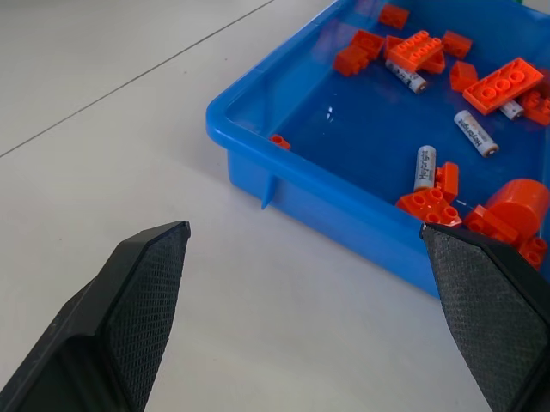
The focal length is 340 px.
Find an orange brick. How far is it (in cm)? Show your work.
Pixel: (518, 76)
Opposite edges: (472, 104), (533, 67)
Size in the image = √((533 − 472)² + (104 − 67)²) = 71 px
True size ≈ 6.2 cm
Depth = focal length × true size / size in the image = 340 × 6.2 / 71 = 29.7 cm
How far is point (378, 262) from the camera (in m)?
0.20
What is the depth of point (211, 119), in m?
0.18
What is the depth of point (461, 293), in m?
0.08
